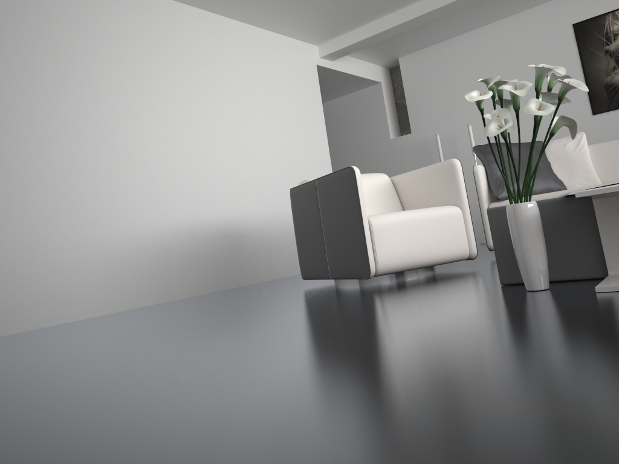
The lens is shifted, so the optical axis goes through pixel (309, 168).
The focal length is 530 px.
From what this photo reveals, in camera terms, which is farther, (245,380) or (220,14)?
(220,14)

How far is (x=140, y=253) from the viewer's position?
12.7ft

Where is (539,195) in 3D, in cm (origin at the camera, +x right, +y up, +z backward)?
(152, -18, -351)

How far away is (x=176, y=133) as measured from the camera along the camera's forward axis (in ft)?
14.2

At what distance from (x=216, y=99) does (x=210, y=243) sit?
1.28 meters

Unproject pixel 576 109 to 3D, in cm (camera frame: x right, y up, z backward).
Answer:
(281, 62, -561)

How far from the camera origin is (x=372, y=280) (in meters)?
3.04

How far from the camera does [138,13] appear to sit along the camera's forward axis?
14.0 ft

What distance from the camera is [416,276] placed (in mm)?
3052

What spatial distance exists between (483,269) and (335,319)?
54.1 inches

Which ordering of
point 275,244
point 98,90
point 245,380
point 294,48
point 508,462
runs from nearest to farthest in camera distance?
point 508,462 → point 245,380 → point 98,90 → point 275,244 → point 294,48

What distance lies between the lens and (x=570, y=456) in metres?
0.60

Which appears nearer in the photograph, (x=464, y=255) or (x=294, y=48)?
(x=464, y=255)

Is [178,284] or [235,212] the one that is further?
[235,212]

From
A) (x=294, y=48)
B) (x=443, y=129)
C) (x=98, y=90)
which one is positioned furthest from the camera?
(x=443, y=129)

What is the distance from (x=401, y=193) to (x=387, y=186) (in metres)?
0.10

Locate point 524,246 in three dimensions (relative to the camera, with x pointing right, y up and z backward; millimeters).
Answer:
(758, -277, -1877)

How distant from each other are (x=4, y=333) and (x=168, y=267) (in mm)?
1191

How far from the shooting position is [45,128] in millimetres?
3510

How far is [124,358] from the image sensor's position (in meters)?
1.69

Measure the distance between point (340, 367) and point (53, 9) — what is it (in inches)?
139

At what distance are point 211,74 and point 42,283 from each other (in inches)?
89.4

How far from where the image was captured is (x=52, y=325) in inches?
130
